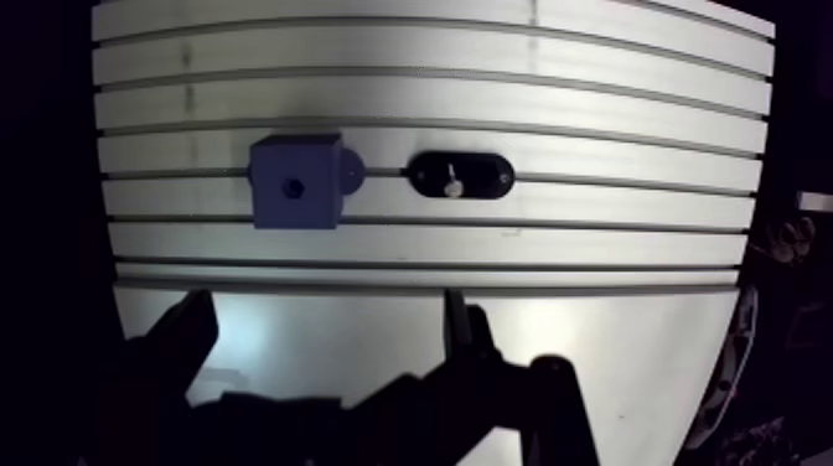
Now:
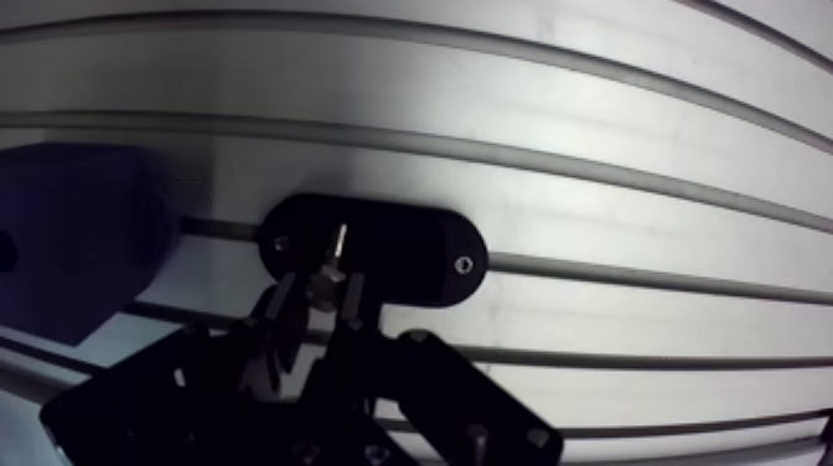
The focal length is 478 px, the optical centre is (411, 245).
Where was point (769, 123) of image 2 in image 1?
[657, 96]
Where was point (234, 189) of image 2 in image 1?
[393, 152]
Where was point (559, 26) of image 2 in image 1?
[539, 66]
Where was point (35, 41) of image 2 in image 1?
[255, 78]
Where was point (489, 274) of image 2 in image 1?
[515, 182]
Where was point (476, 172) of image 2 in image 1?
[506, 136]
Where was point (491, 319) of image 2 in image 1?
[519, 204]
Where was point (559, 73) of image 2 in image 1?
[540, 87]
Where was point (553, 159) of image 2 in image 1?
[541, 127]
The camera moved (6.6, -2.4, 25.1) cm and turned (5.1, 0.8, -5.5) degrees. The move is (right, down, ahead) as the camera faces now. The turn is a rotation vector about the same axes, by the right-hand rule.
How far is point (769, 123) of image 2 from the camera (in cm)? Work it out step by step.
In image 1: (657, 96)
Lens distortion: too large to triangulate
Estimated depth ≈ 21.0 cm
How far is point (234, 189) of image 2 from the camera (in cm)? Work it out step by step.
In image 1: (393, 152)
Lens distortion: too large to triangulate
Estimated depth ≈ 21.1 cm
